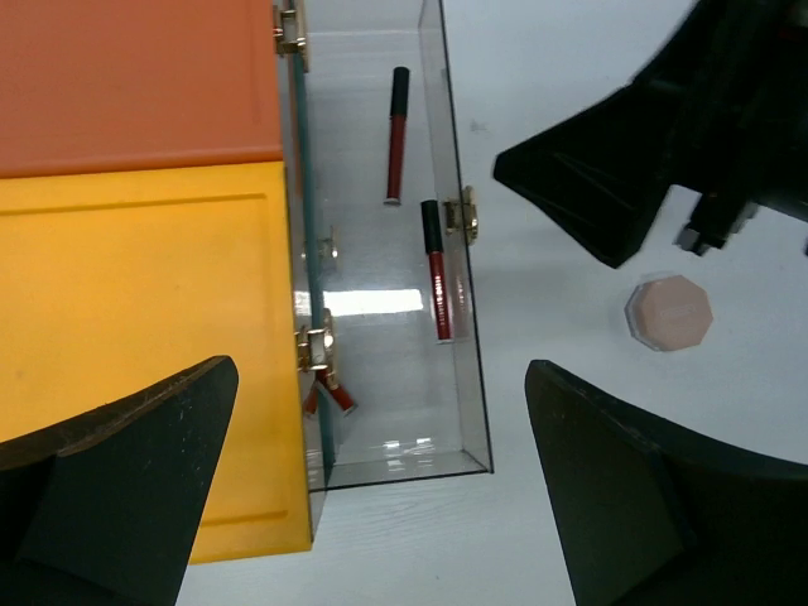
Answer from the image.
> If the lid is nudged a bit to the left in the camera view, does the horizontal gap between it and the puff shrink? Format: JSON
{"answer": "no"}
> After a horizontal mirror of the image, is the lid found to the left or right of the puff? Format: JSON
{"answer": "right"}
